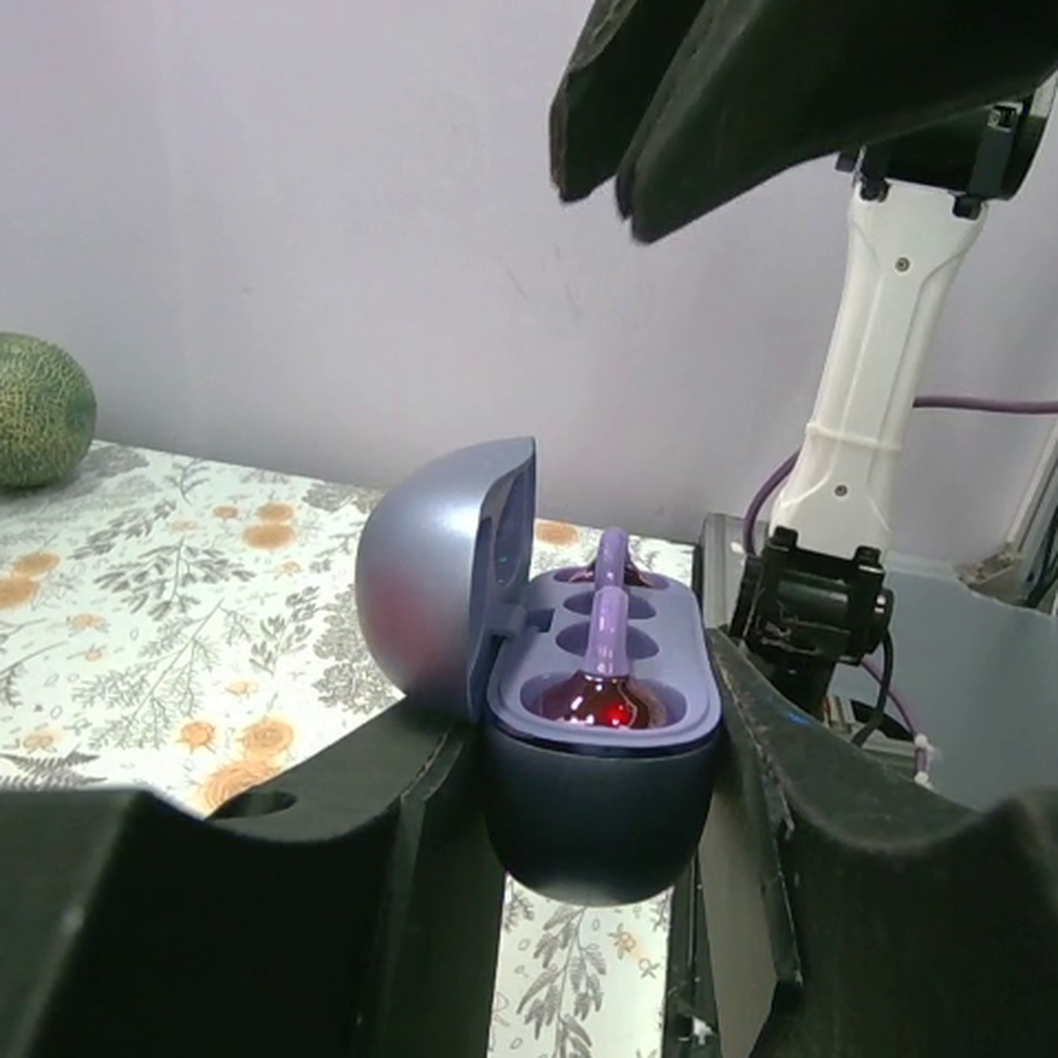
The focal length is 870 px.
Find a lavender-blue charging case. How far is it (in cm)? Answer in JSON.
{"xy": [594, 810], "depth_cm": 8.9}
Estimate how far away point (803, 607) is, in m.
0.486
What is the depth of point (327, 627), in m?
0.603
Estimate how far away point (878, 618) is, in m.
0.493
